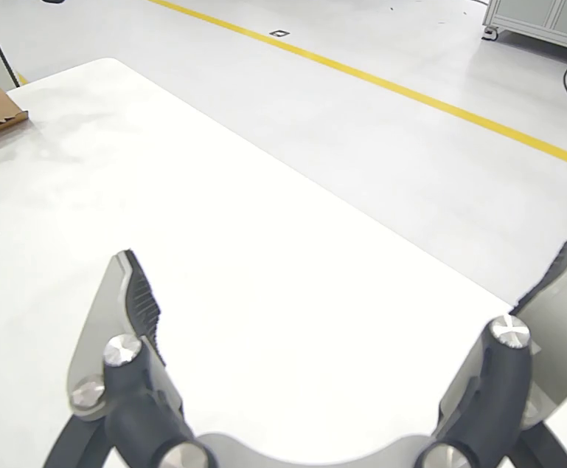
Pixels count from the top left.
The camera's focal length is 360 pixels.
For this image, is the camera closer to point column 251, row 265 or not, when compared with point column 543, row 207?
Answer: Yes
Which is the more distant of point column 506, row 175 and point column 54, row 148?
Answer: Point column 506, row 175
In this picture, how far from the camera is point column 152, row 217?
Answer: 0.45 m
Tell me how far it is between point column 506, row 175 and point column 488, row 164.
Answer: 0.09 m
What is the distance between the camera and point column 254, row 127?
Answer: 1.65 m
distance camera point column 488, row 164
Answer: 1.43 m
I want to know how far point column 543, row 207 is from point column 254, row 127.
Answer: 1.29 m
